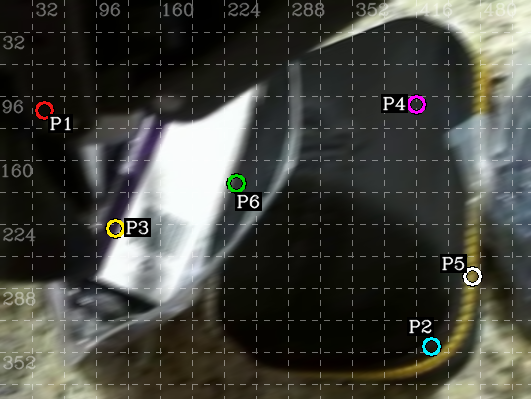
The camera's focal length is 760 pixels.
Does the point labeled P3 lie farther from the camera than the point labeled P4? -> yes
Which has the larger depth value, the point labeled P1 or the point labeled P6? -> the point labeled P6
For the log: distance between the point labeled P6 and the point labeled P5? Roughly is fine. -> 4 inches
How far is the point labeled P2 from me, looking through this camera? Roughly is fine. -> 10 inches
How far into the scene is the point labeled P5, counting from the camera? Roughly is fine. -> 11 inches
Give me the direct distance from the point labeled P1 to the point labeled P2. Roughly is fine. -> 7 inches
